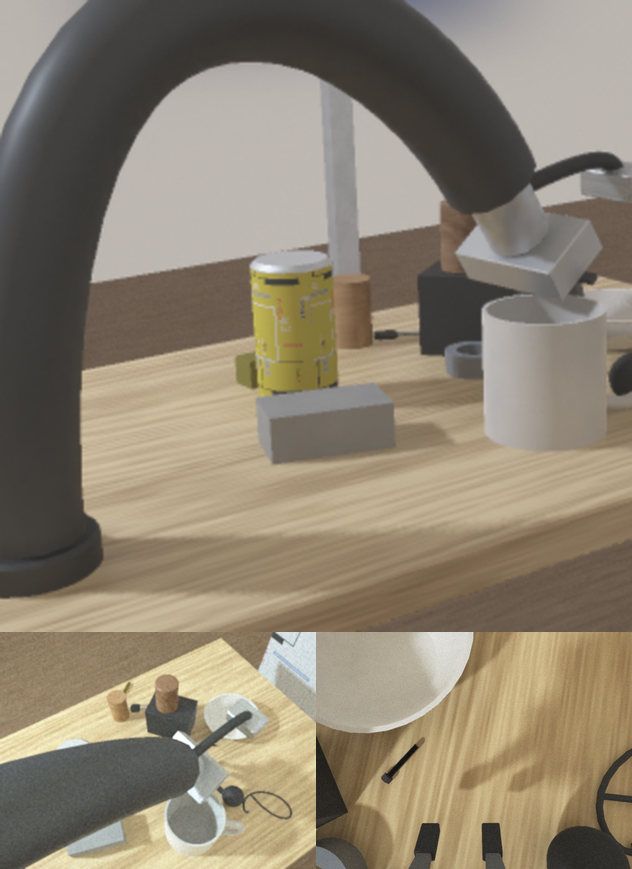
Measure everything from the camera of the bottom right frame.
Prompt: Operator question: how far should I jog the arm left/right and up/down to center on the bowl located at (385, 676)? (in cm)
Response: left: 5.5 cm, up: 6.7 cm

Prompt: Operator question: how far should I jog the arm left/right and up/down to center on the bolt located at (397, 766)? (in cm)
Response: left: 4.3 cm, up: 1.7 cm

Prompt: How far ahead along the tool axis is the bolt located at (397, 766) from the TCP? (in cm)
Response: 3.5 cm

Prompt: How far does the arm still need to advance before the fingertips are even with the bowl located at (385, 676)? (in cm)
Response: 7.1 cm

